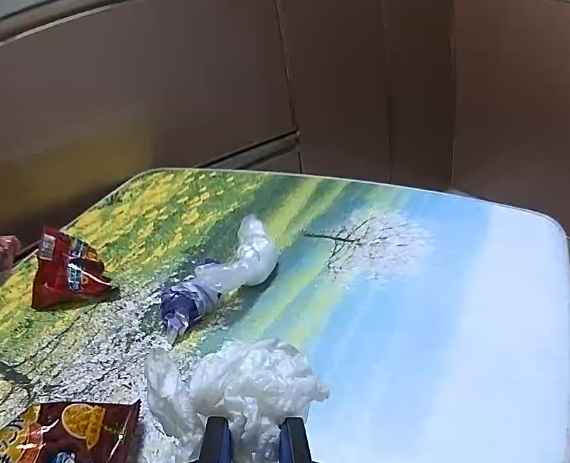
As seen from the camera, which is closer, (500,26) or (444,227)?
(444,227)

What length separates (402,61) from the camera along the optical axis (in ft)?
3.14

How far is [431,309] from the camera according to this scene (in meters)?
0.31

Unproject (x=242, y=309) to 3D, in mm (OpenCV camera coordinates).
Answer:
(-33, 62, 338)

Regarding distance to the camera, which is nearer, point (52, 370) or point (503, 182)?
point (52, 370)

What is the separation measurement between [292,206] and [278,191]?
45mm

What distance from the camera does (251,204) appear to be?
1.615ft

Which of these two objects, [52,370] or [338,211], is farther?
[338,211]

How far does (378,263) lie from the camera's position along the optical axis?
37.1 cm

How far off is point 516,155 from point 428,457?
3.525 ft

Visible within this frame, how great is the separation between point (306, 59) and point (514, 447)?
73.7 cm

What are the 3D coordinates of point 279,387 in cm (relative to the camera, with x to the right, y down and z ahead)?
(-0.1, 4.2, 11.2)

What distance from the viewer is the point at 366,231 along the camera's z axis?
0.41 m

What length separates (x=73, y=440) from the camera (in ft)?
0.67

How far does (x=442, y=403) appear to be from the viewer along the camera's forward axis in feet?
0.78

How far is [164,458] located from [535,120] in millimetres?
1132

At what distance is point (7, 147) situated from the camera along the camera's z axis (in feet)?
1.63
